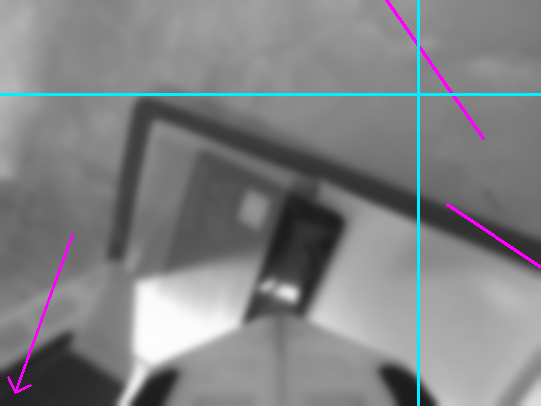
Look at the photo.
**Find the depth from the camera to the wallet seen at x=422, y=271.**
Its depth is about 0.088 m.

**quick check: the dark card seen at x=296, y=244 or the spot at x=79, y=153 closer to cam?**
The dark card seen at x=296, y=244 is the nearer one.

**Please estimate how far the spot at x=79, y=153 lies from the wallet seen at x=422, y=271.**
0.153 m or so.

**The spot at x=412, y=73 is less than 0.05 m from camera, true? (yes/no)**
no

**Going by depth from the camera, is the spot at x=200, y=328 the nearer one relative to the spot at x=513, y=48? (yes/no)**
no

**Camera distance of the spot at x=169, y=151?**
About 0.118 m.

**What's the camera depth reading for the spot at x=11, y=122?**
That's 0.177 m.

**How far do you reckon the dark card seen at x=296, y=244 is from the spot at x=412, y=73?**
Roughly 0.058 m.

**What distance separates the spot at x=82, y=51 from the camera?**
Depth: 0.145 m.

